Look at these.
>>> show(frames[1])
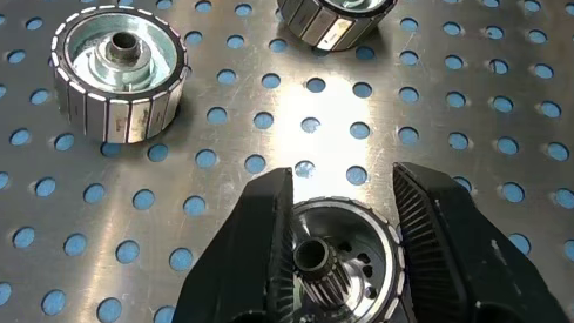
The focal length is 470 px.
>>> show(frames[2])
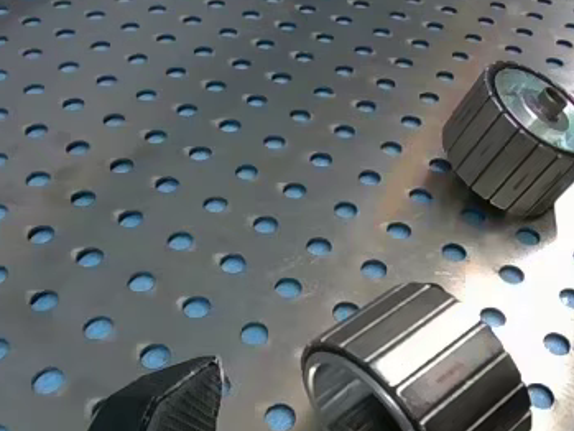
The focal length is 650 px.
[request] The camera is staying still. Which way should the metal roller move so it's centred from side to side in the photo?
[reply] left
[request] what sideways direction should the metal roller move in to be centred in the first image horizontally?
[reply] right
